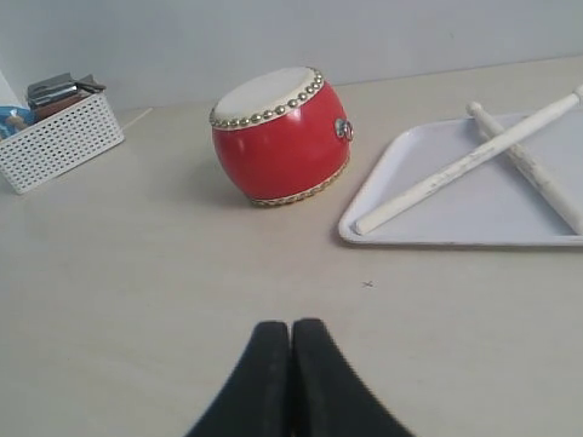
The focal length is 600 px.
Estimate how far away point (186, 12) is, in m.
0.956
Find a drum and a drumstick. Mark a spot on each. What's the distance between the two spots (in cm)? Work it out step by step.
Drum: at (283, 132), depth ≈ 56.7 cm
Drumstick: at (552, 113), depth ≈ 50.7 cm
Gap in the image plane ≈ 22.7 cm
Depth gap = 56.7 - 50.7 = 6.0 cm
Total distance = √(gap in the image plane² + depth gap²) = √(22.7² + 6.0²) = 23.5 cm
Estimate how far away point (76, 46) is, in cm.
118.8
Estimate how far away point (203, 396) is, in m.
0.426
